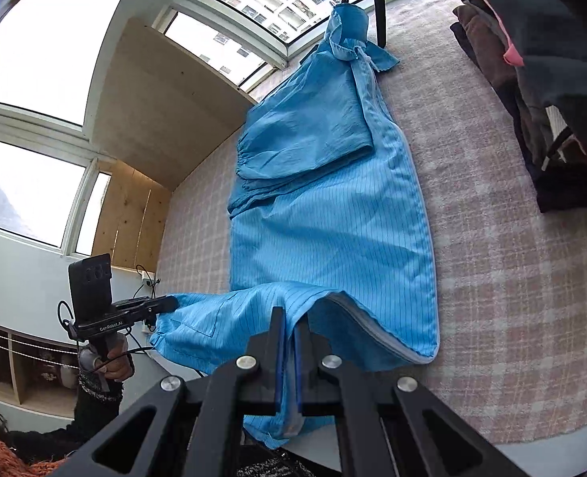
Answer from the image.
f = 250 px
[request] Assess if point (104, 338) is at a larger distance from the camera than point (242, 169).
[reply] No
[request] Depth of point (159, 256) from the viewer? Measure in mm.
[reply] That's 759 mm.
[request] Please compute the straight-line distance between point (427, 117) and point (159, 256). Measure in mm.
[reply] Estimated: 840 mm.
